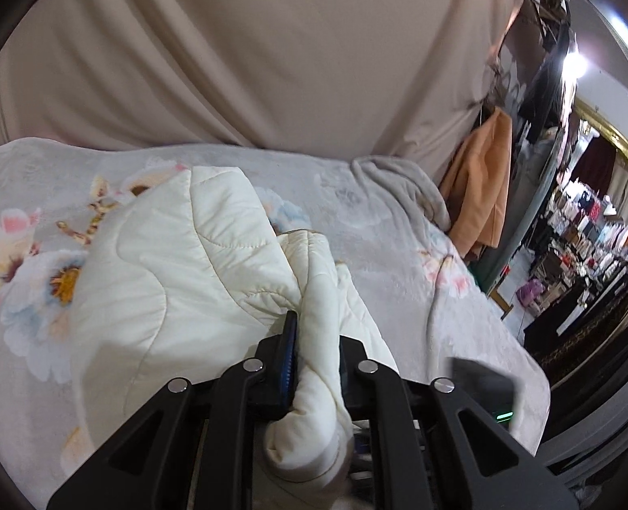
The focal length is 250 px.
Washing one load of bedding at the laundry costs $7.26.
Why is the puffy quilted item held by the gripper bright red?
It isn't red; the puffy quilted item is a creamy white.

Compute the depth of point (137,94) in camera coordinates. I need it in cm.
29.1 centimeters

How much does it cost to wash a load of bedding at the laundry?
Washing one load of bedding costs $7.26.

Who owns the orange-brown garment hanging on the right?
Can't tell from the photo.

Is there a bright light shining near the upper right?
Yes, there is.

